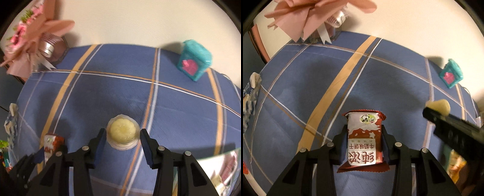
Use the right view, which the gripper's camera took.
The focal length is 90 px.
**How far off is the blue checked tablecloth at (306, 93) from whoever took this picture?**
The depth is 17.3 centimeters.

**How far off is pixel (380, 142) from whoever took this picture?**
The depth is 9.4 centimeters.

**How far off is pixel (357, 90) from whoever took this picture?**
The depth is 18.6 centimeters.

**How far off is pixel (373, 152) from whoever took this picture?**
The depth is 8.9 centimeters.

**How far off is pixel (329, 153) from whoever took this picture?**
The depth is 6.6 centimeters.

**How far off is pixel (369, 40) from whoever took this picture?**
The depth is 28.0 centimeters.

